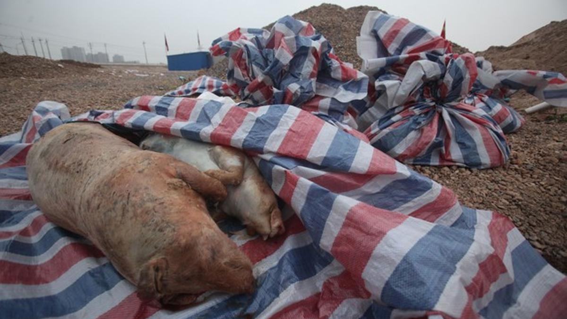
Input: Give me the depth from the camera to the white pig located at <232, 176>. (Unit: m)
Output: Judging by eye, the white pig located at <232, 176> is 1.41 metres from the camera.
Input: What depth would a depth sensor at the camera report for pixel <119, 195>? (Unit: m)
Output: The depth of pixel <119, 195> is 1.13 metres.
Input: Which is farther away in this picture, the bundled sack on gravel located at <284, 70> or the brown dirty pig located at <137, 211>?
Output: Given the bundled sack on gravel located at <284, 70> and the brown dirty pig located at <137, 211>, the farther one from the lens is the bundled sack on gravel.
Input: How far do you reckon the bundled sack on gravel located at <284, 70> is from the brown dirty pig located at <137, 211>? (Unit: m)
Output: The real-world distance between the bundled sack on gravel located at <284, 70> and the brown dirty pig located at <137, 211> is approximately 1.35 metres.
